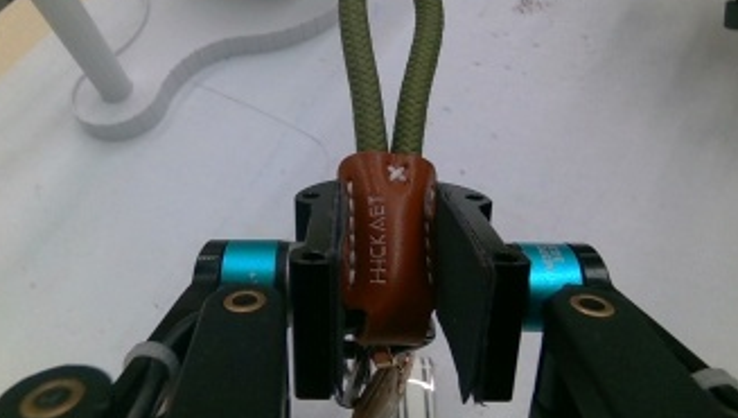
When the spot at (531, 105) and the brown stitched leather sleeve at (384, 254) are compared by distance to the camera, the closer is the brown stitched leather sleeve at (384, 254).
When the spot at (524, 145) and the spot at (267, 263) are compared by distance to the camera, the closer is the spot at (267, 263).
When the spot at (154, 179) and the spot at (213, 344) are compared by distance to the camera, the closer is the spot at (213, 344).
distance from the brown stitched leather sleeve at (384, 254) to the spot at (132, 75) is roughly 271 millimeters
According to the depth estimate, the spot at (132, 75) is 297 millimeters from the camera.
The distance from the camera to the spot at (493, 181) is 275 millimeters.
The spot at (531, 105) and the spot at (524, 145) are 30 millimeters apart.
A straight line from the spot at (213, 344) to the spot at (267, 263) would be 22 millimeters long.
